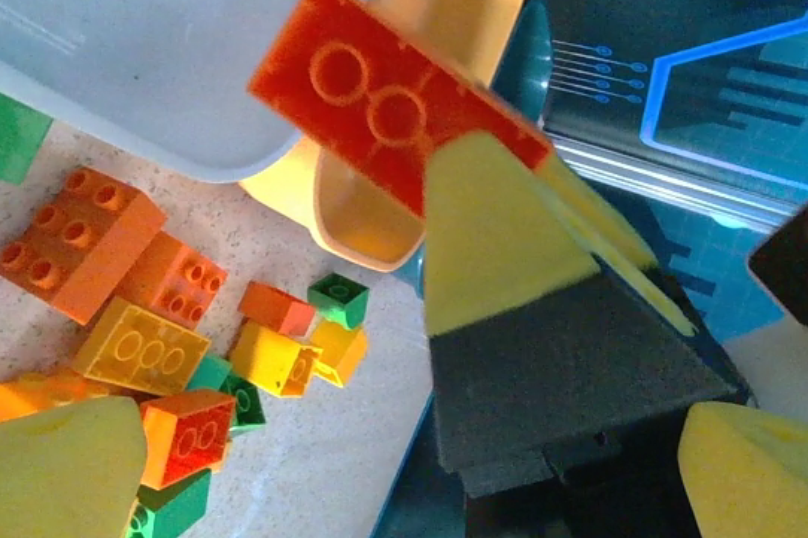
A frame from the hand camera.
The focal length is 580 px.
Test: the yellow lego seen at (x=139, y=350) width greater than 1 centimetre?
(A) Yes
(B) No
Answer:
A
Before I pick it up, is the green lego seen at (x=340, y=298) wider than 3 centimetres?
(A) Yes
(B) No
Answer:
A
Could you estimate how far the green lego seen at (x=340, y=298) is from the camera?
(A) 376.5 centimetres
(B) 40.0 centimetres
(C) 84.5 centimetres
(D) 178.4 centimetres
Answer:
B
